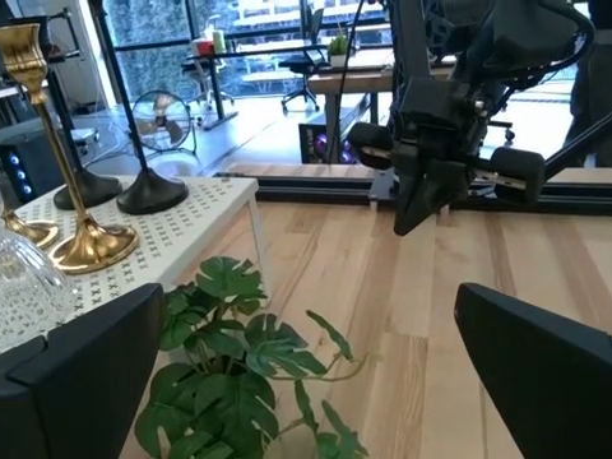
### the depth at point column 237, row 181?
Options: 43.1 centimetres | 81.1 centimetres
43.1 centimetres

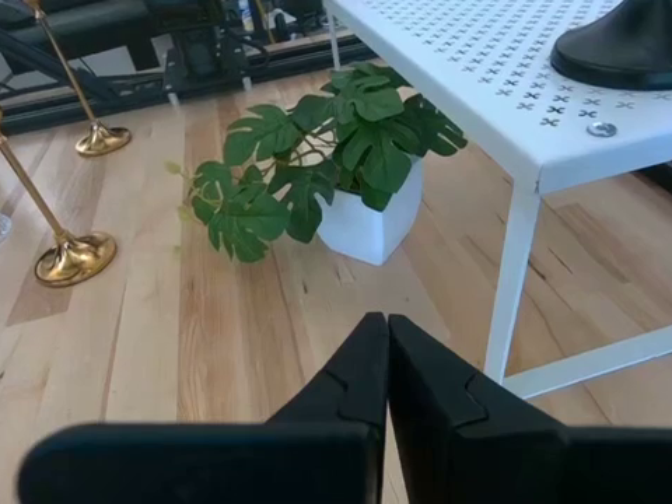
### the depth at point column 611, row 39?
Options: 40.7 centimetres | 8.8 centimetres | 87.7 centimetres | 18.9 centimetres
18.9 centimetres

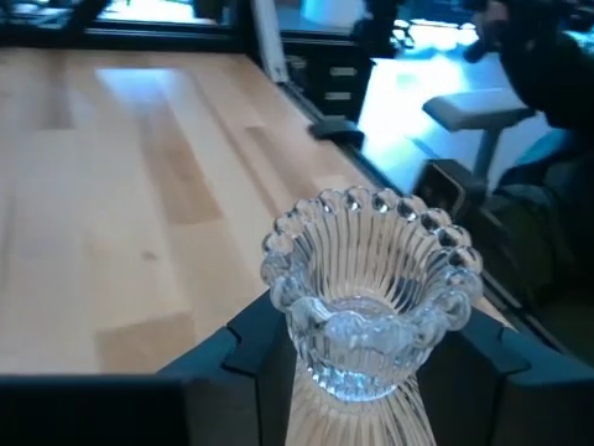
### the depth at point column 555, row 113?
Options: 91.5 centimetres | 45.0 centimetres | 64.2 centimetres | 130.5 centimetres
64.2 centimetres

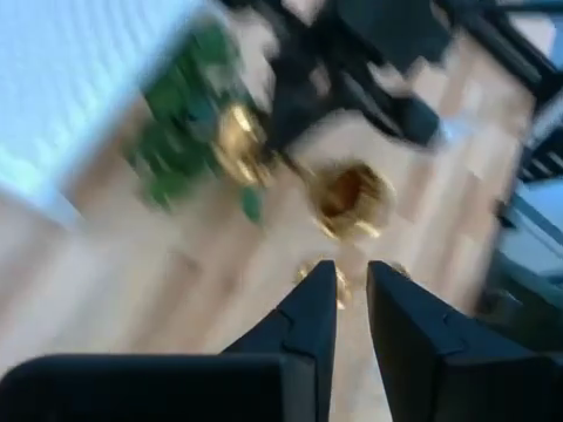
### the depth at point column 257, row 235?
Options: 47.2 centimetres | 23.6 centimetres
47.2 centimetres

